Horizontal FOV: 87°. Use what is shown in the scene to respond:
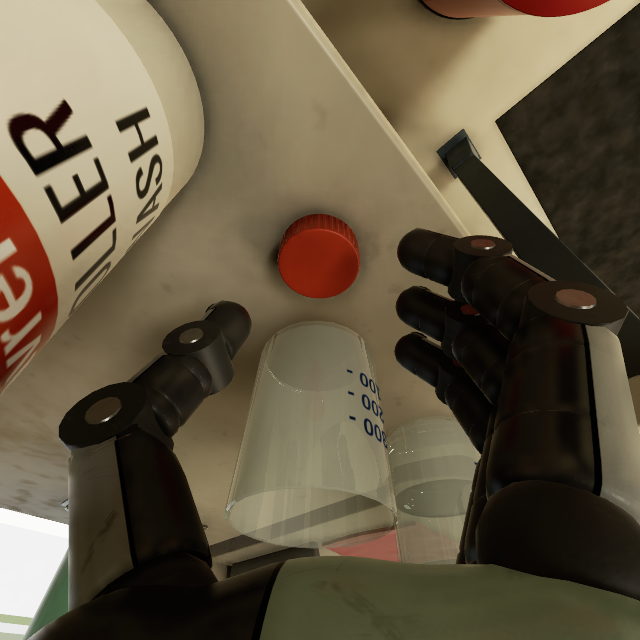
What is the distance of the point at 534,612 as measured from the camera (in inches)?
1.14

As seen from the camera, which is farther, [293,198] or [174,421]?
[293,198]

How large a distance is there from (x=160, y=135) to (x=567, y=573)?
122mm

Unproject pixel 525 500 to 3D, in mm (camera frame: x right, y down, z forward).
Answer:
(24, 21, 40)

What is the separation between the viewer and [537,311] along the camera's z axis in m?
0.069

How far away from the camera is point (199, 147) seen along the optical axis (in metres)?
0.132

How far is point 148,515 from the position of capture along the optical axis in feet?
0.207

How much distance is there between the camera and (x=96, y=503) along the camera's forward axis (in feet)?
0.215

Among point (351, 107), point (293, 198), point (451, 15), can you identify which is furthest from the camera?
point (451, 15)

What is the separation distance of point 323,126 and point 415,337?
0.309 feet

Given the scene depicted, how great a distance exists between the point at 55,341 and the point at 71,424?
180 mm

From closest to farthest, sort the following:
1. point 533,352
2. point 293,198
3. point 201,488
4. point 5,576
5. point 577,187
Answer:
1. point 533,352
2. point 293,198
3. point 201,488
4. point 577,187
5. point 5,576

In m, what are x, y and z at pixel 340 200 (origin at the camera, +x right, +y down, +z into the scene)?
(0.010, -0.056, 0.157)

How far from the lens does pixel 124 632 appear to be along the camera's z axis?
35mm

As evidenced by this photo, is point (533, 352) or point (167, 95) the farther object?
point (167, 95)

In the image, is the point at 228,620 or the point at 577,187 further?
the point at 577,187

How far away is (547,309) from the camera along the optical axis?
0.068 m

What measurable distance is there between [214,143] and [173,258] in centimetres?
6.6

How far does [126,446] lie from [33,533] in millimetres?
5020

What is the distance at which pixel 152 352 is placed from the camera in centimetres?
22.9

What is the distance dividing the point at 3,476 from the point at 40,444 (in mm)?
109

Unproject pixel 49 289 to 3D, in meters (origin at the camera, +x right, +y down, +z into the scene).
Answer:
(-0.049, -0.006, 0.061)

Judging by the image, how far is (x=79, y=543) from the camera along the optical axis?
61 millimetres
